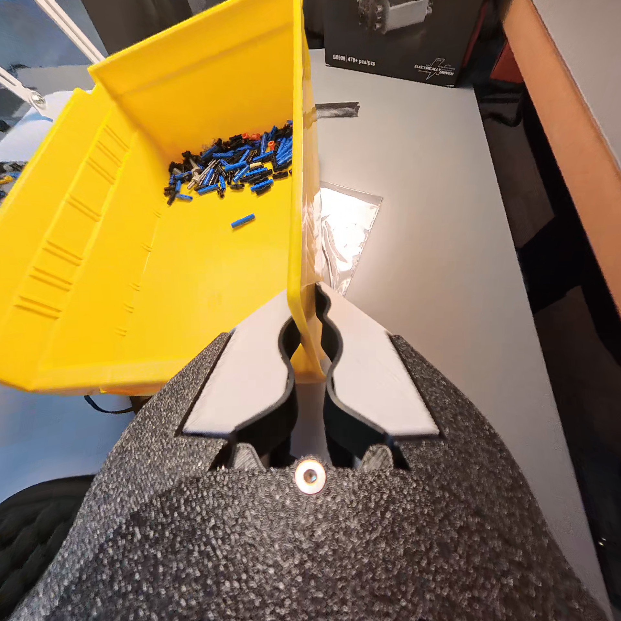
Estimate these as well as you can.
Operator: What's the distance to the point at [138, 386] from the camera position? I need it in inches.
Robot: roughly 5.9 in
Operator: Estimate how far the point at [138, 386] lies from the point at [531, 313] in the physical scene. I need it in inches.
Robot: roughly 11.6 in
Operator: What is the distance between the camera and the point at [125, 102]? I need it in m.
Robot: roughly 0.263 m
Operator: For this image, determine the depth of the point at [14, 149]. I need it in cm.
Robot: roughly 36.6 cm
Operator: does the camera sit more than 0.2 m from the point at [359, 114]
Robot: yes
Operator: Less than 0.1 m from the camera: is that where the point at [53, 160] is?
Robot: no
